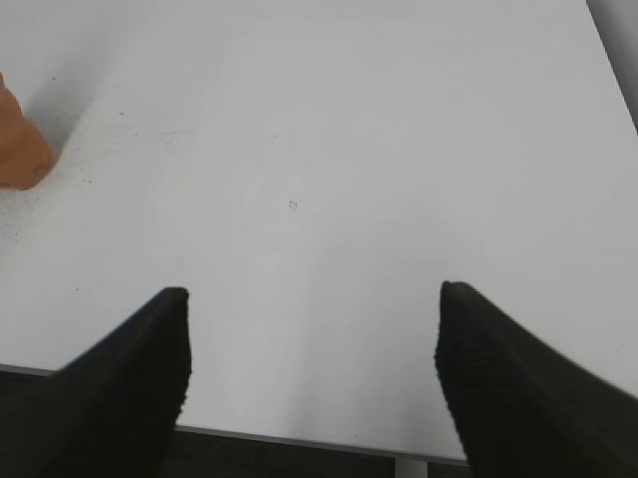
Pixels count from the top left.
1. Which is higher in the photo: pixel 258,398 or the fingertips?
The fingertips
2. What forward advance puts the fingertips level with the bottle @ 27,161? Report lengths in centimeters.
Around 29.3cm
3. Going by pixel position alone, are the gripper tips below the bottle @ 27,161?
Yes
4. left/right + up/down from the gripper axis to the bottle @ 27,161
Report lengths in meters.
0.230m to the left, 0.050m down
